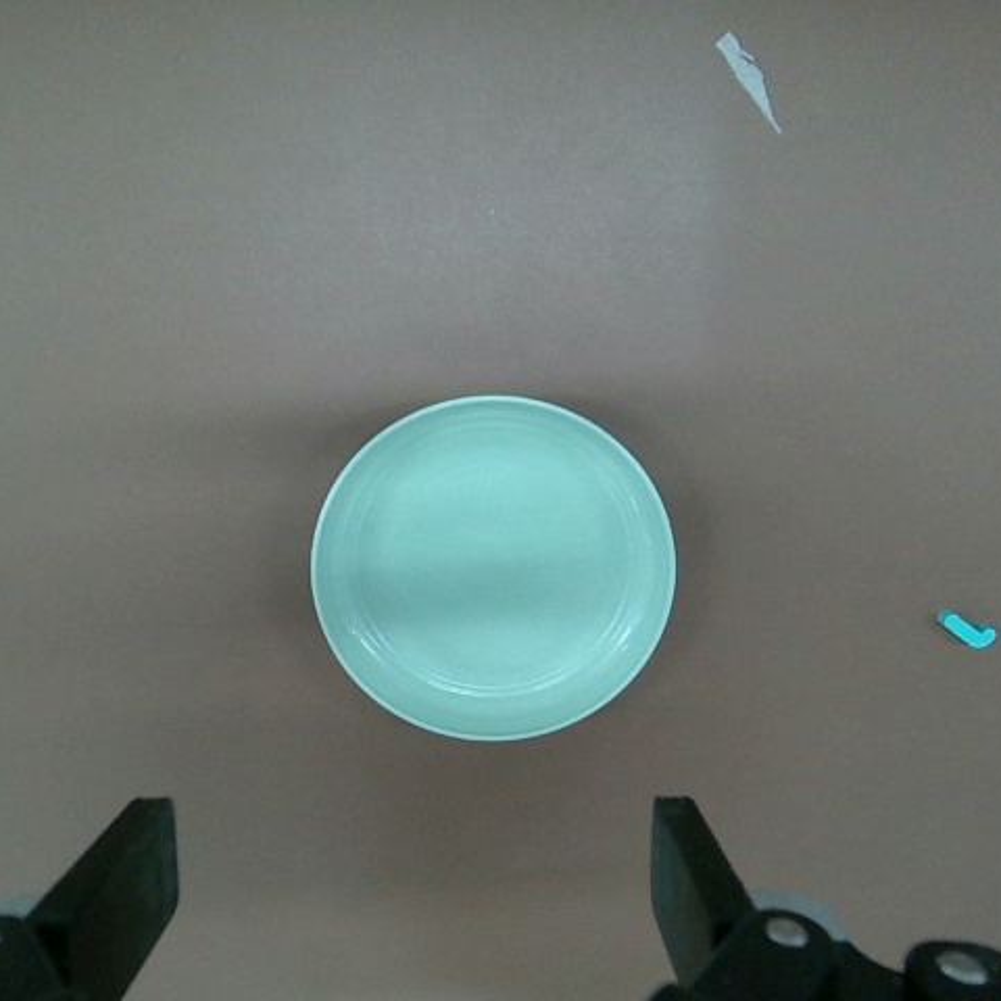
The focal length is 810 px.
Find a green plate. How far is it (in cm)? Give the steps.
Position in the image: (495, 543)
Endpoints: (311, 568), (674, 568)
Apparent span = 674 − 311 = 363 px
Real span ≈ 19.7 cm
Distance from the camera = focal length × real span ÷ apparent span = 810 × 19.7 ÷ 363 = 44.0 cm
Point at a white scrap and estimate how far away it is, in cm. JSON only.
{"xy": [745, 71], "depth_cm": 39.9}
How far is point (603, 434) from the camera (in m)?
0.421
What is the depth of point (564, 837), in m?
0.509
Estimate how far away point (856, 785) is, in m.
0.497
